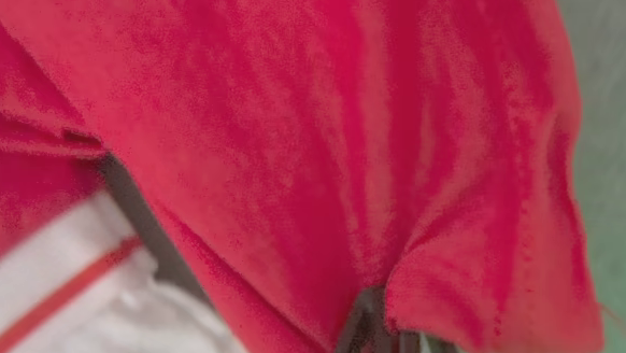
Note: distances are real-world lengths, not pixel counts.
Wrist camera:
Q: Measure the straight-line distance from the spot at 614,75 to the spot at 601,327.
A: It's about 5.2 cm.
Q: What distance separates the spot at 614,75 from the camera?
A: About 9.6 cm from the camera.
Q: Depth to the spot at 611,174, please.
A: I'd estimate 9.9 cm.
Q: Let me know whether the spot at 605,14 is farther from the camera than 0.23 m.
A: Nope
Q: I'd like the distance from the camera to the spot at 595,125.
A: I'd say 9.8 cm.
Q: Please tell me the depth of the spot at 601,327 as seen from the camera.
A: Roughly 10.4 cm from the viewpoint.
